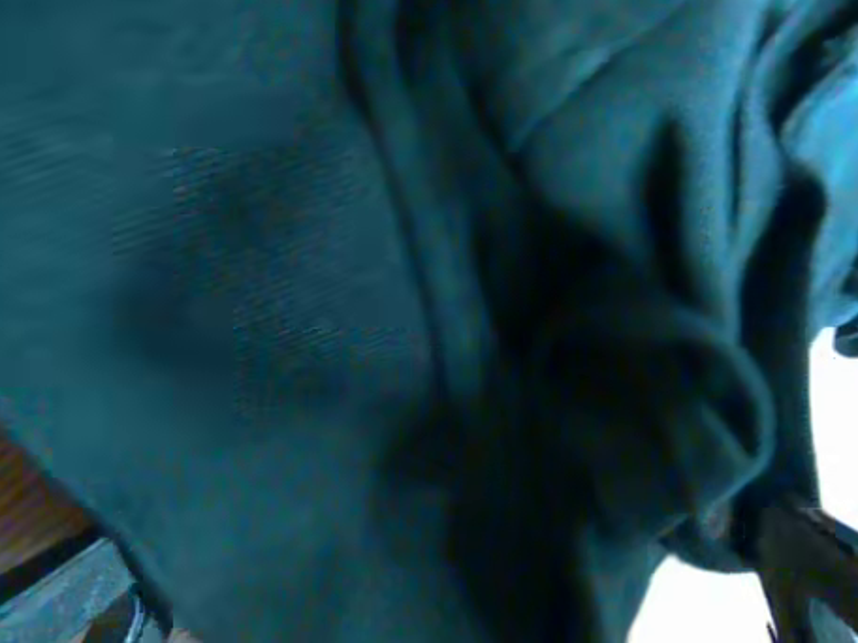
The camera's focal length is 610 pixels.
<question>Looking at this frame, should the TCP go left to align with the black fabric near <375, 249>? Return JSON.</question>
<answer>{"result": true}</answer>
